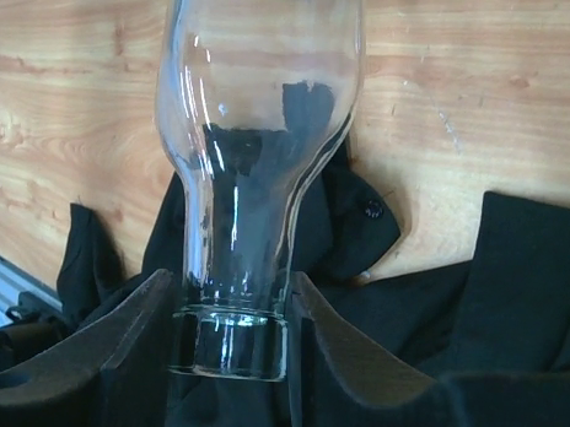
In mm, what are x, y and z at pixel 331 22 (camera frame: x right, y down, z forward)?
(10, -44, 122)

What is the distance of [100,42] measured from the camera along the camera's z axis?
1.695ft

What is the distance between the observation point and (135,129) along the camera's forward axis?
0.486m

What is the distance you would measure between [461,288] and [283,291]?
0.174m

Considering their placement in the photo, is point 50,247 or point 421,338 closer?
point 421,338

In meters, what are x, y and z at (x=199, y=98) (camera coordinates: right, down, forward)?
(-0.020, -0.026, 0.120)

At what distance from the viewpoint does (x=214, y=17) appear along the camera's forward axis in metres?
0.118

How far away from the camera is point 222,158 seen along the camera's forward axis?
0.123m

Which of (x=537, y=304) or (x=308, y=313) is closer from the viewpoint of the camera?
(x=308, y=313)

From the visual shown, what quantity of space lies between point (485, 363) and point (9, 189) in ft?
2.041

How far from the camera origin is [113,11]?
1.640 feet

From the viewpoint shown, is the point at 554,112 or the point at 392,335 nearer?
the point at 554,112

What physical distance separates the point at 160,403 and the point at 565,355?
0.181m

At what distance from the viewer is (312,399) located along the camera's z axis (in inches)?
3.51

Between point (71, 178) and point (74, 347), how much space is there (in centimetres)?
51.7

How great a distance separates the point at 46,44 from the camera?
583 millimetres

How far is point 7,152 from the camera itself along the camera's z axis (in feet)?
2.175

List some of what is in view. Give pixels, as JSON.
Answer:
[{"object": "clear glass bottle", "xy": [259, 106]}]
